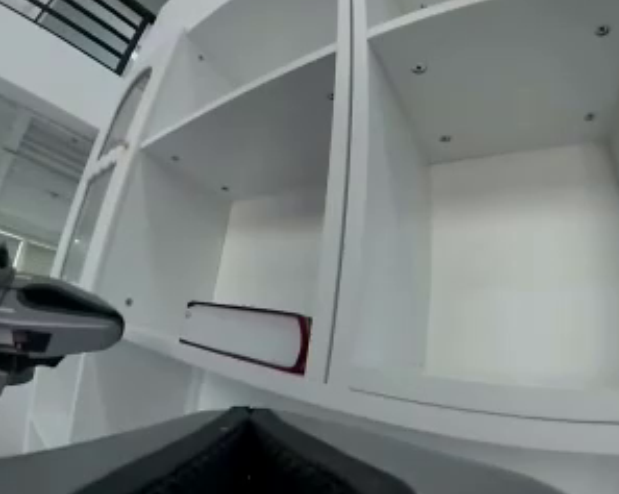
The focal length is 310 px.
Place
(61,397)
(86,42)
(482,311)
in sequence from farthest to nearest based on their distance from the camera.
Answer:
(86,42) > (61,397) > (482,311)

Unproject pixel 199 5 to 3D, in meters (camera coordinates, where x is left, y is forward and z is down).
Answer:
(0.518, 1.338, -1.262)

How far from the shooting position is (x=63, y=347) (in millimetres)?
192

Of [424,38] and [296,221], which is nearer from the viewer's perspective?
[424,38]

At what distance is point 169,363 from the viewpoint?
0.510 m

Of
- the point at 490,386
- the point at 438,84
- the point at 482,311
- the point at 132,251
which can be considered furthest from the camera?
the point at 132,251

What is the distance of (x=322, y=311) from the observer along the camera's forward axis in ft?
0.710

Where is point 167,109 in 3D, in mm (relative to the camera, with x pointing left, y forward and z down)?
(265, 542, -271)

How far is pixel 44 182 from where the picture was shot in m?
2.342

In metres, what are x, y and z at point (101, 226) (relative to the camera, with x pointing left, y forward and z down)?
(0.340, 0.447, -0.038)

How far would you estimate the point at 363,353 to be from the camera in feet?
0.684

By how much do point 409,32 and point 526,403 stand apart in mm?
302

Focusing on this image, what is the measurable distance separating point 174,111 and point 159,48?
21.7 centimetres

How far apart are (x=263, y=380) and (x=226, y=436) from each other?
14.0 cm

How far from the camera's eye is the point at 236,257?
616 mm

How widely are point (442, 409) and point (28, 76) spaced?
2.211 metres

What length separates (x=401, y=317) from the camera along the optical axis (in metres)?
0.287

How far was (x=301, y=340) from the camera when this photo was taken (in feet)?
0.771

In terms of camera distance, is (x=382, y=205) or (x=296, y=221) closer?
(x=382, y=205)

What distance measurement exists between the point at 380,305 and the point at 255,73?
658 millimetres

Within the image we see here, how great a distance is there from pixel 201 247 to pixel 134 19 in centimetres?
251.7

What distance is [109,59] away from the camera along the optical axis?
1852 millimetres

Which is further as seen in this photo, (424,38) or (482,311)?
(482,311)
